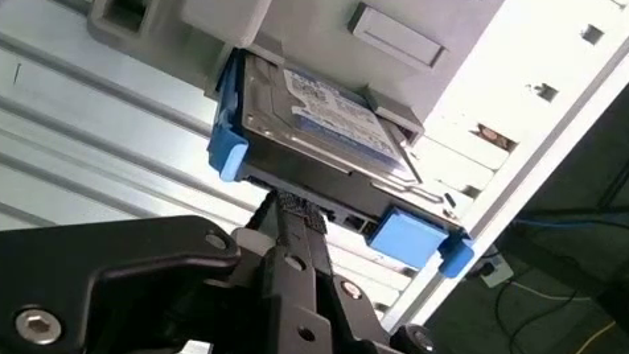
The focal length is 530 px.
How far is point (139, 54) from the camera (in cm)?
32.2
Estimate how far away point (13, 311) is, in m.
0.071
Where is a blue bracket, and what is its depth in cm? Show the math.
Pixel: (405, 237)
Edges: (377, 229), (470, 260)
Span in pixels = √((470 - 377)² + (260 - 229)²) = 98 px
Physical span ≈ 4.1 cm
Distance from the camera = focal length × physical span / span in pixels = 530 × 4.1 / 98 = 22.2 cm
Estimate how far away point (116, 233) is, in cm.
9.7
